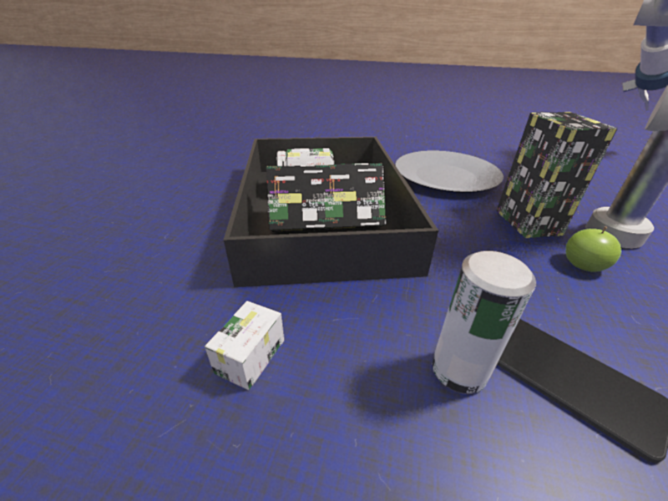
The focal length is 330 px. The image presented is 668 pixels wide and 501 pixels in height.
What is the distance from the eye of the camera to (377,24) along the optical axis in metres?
2.33

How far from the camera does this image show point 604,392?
0.30 meters

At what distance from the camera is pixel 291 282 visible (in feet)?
1.42

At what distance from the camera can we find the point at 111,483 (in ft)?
0.82

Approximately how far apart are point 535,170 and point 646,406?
1.089 feet

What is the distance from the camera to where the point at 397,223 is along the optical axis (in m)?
0.56

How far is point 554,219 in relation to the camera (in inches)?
20.27

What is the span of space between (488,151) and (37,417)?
972 millimetres

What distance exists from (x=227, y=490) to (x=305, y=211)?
1.143 feet

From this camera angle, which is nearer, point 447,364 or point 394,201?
point 447,364

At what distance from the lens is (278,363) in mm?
336

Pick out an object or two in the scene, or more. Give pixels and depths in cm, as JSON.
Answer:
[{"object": "box", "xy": [552, 171], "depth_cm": 46.6}, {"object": "phone", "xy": [589, 390], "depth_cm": 30.7}, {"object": "plate", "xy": [449, 170], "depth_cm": 74.5}]

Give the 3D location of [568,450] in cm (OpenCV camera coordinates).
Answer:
(19.4, 16.6, 27.2)

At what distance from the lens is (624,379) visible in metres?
0.32

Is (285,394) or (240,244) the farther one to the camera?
(240,244)

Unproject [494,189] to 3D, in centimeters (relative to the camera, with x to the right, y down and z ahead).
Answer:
(33.1, -12.5, 67.5)

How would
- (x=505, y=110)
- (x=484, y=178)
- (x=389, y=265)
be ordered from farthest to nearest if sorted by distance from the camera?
(x=505, y=110)
(x=484, y=178)
(x=389, y=265)

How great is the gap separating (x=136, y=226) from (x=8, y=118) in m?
0.97
